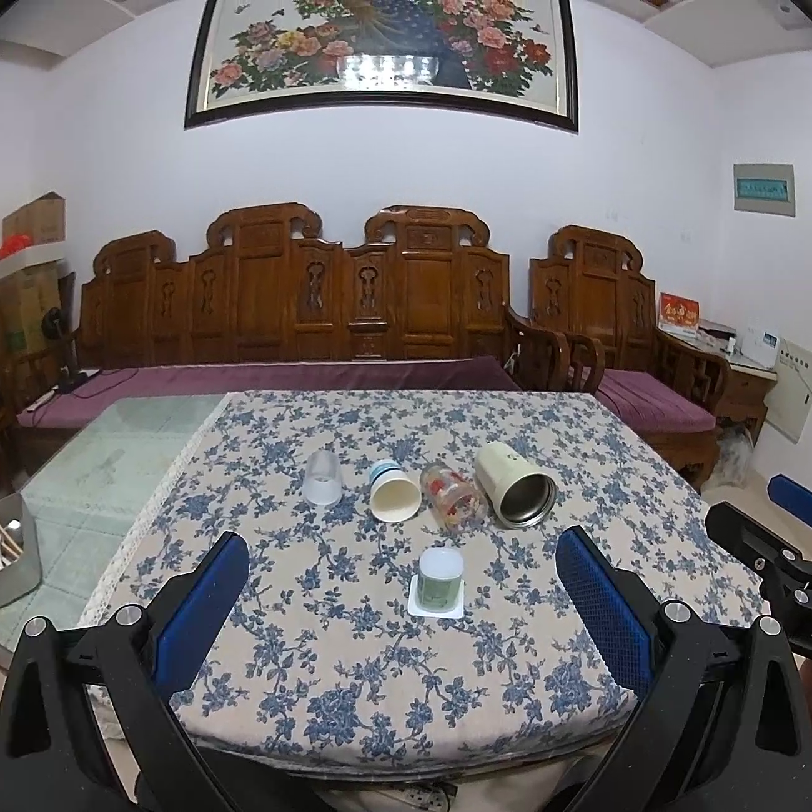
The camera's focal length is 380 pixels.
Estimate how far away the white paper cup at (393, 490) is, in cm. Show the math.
Physical size ≈ 6.9 cm
Edge pixels: (370, 491), (420, 490)
Size in pixels = √((420 - 370)² + (491 - 490)²) = 50 px
Depth = focal length × physical size / size in pixels = 380 × 6.9 / 50 = 52.4 cm
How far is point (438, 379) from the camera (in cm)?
137.0
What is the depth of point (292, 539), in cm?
48.7
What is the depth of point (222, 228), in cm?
138.7
